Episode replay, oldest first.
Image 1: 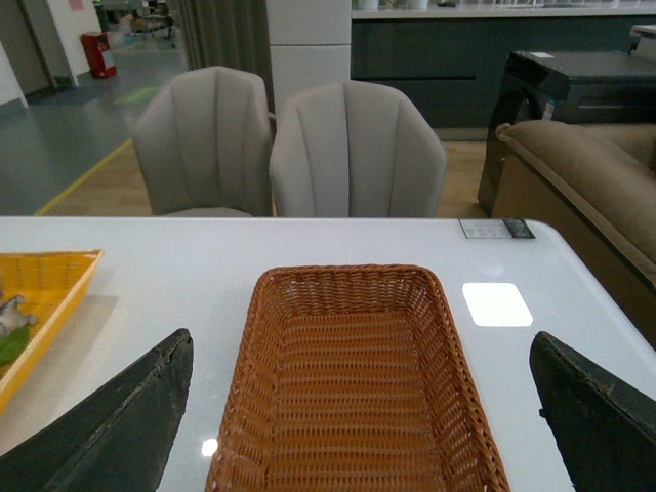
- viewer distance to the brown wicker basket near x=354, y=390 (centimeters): 47
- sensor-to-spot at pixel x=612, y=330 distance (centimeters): 58
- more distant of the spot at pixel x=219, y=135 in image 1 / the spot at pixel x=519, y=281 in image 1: spot at pixel x=219, y=135 in image 1
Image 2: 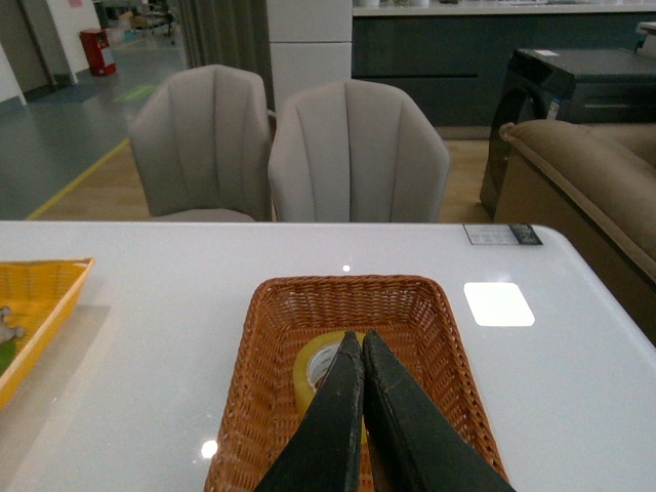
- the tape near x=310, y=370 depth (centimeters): 43
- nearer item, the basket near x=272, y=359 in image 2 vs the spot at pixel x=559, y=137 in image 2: basket near x=272, y=359 in image 2
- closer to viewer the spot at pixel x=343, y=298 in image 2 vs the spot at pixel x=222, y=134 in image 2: spot at pixel x=343, y=298 in image 2
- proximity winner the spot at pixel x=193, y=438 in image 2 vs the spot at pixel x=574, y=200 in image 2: spot at pixel x=193, y=438 in image 2
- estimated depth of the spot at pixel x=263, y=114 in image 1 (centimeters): 127
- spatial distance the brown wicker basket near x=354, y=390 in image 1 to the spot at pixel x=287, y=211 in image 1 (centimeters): 67
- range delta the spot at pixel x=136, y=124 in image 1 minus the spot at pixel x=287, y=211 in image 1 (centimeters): 22
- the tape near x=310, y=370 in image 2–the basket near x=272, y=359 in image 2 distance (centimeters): 8
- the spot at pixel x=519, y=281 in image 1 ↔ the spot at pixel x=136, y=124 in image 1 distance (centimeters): 120
